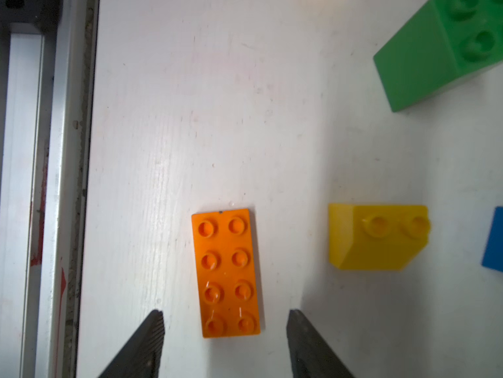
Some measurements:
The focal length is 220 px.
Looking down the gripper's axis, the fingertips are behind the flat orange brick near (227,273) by 3 cm.
